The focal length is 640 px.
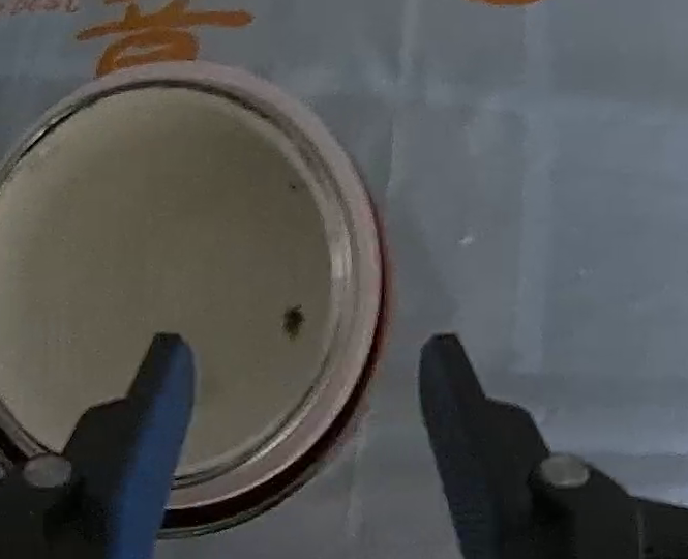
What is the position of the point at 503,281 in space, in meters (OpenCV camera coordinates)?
(0.054, 0.001, 0.212)

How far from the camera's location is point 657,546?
7.3cm

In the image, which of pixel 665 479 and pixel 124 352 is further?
pixel 665 479

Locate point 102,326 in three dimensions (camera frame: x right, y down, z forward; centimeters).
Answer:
(-6.7, 1.4, 16.8)

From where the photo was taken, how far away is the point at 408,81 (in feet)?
0.76

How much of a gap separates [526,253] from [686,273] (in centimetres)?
6.3

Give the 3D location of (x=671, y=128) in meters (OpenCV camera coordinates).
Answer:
(0.130, -0.055, 0.220)

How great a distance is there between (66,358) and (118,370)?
15mm

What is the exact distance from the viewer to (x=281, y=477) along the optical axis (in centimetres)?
14.2

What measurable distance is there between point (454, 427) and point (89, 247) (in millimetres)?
117

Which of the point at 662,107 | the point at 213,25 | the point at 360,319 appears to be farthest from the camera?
the point at 213,25

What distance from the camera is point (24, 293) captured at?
0.16m

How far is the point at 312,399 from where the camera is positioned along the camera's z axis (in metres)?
0.14

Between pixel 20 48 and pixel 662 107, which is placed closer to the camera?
pixel 662 107

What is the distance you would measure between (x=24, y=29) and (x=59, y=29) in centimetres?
2.1

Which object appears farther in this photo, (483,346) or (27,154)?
(483,346)

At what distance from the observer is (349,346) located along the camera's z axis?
14.7 cm

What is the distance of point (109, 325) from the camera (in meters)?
0.17

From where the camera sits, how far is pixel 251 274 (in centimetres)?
16.6

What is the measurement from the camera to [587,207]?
0.22 meters

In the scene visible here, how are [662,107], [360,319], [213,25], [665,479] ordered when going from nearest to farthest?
[360,319] → [665,479] → [662,107] → [213,25]

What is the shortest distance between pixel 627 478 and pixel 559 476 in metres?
0.14

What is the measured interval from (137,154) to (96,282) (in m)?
0.04
